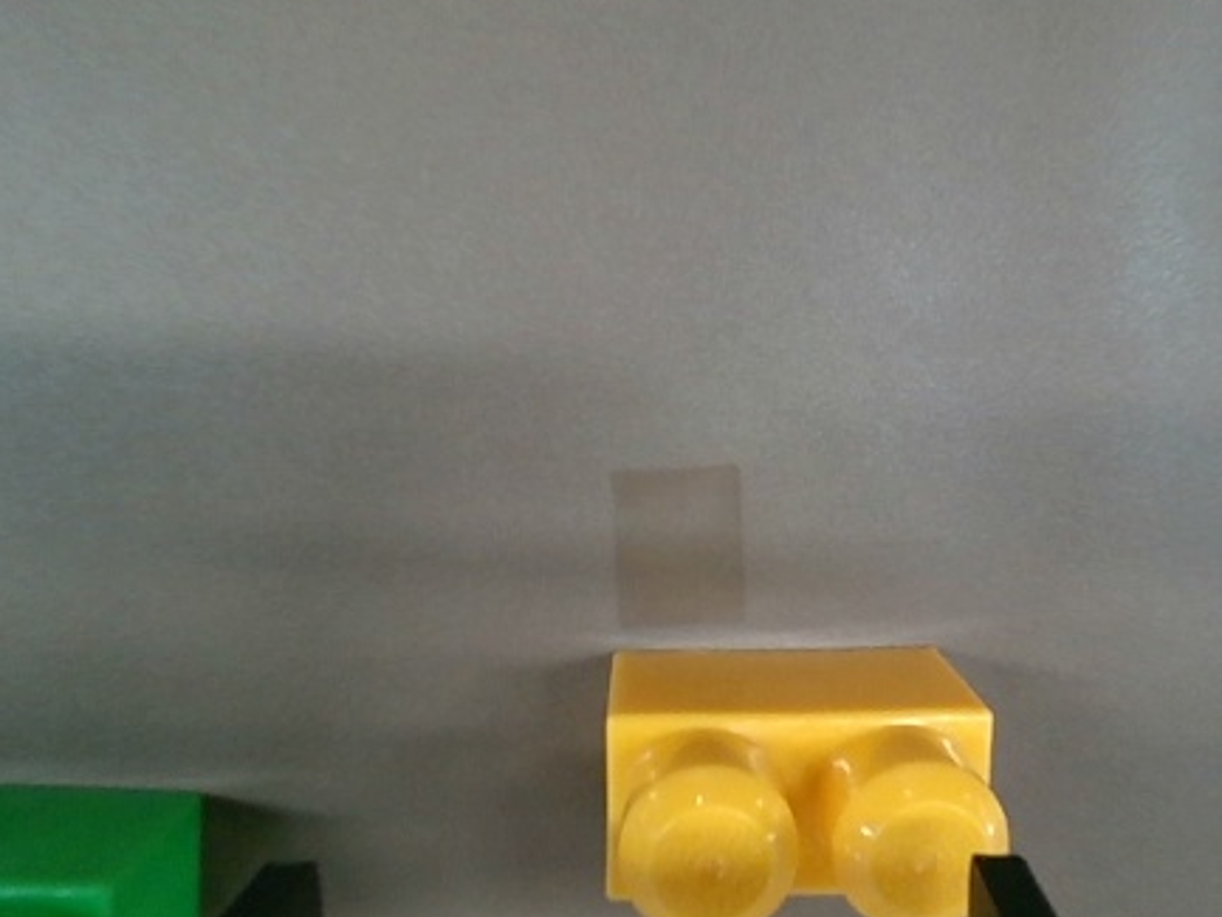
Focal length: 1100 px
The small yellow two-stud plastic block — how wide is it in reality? 5.9 centimetres
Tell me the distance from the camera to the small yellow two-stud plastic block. 16.9 centimetres
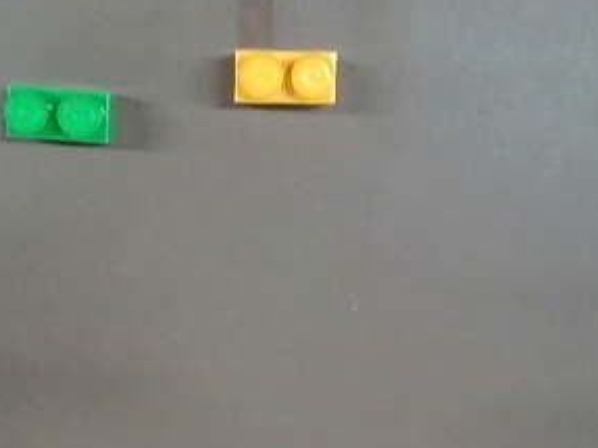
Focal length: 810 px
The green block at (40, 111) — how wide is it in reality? 3.1 centimetres
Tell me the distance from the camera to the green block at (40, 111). 47.9 centimetres
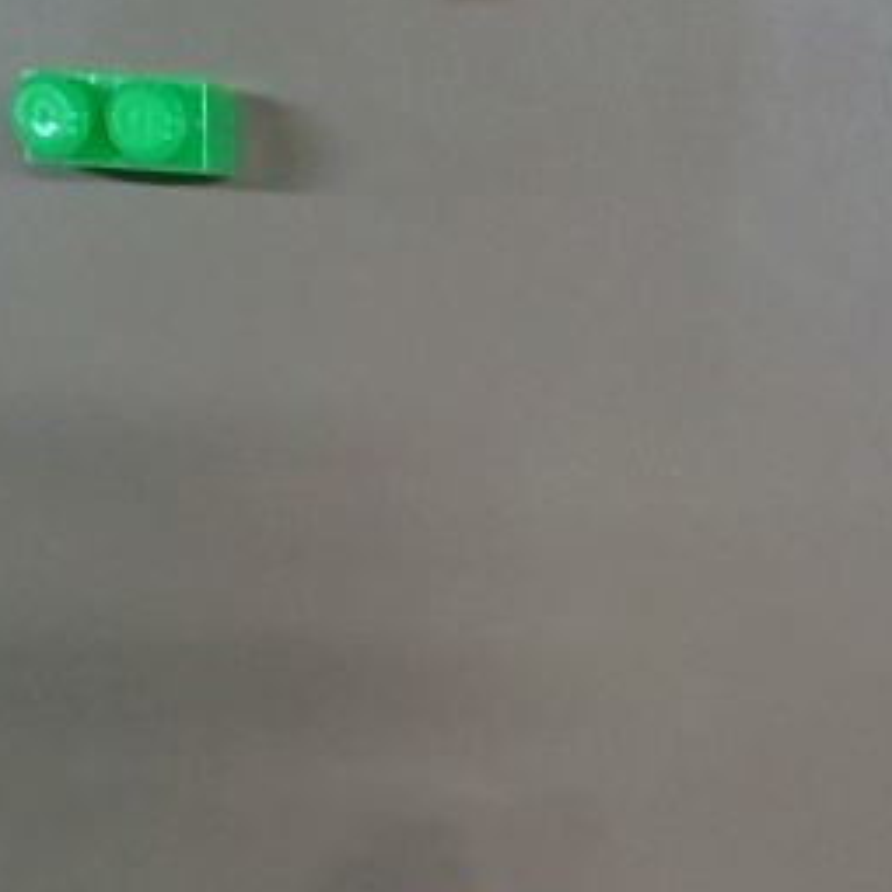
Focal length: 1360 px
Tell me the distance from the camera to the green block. 44.5 centimetres
